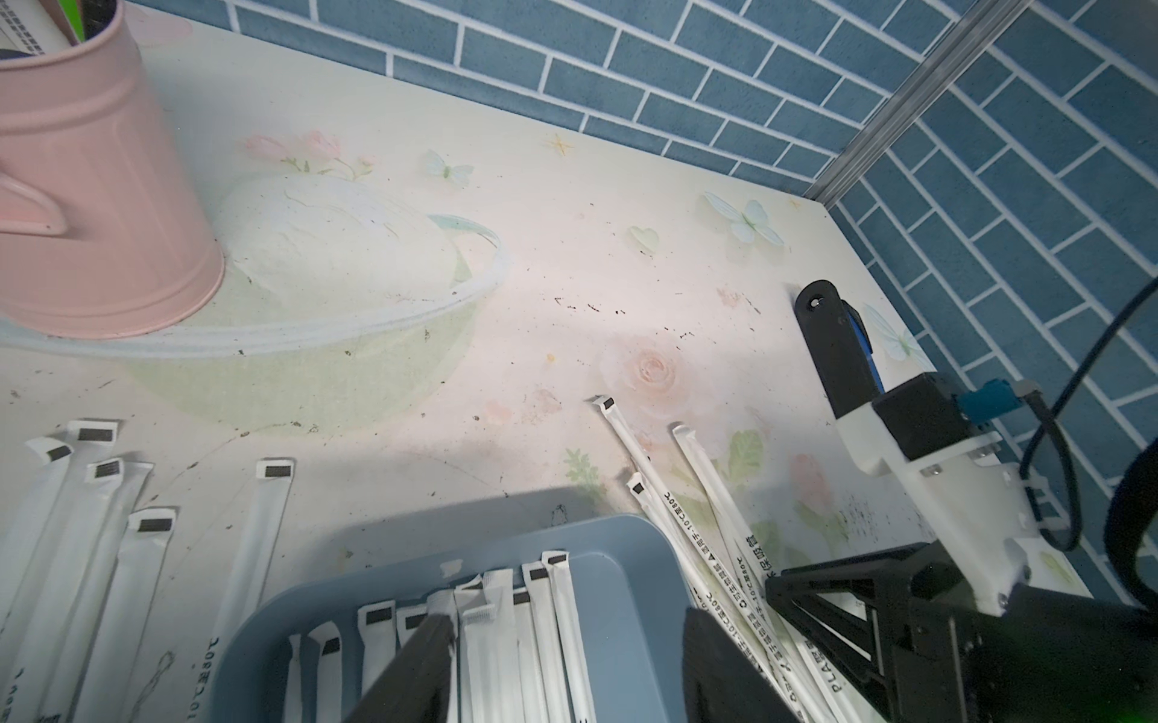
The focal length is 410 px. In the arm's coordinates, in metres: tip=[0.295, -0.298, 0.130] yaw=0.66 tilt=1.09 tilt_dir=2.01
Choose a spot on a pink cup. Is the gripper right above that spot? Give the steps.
Pink cup: pixel (110, 252)
Where the gripper would land: (470, 642)
Offset right in the image ~ -0.172 m
Offset up in the image ~ 0.127 m
Image right, in the arm's axes = (cos(yaw), sin(yaw)) = (cos(0.66), sin(0.66)) = (0.790, 0.613)
Image up, in the arm's axes = (-sin(yaw), cos(yaw)) = (-0.613, 0.790)
Move = offset right * image right + offset up * image up = -0.172 * (0.790, 0.613) + 0.127 * (-0.613, 0.790) = (-0.214, -0.005) m
Target = tip + move = (0.295, -0.298) + (-0.214, -0.005) = (0.081, -0.303) m
Distance to move = sqrt((-0.214)**2 + (-0.005)**2) = 0.214 m
Lined up (within 0.02 m)? 0.214 >= 0.02, so no
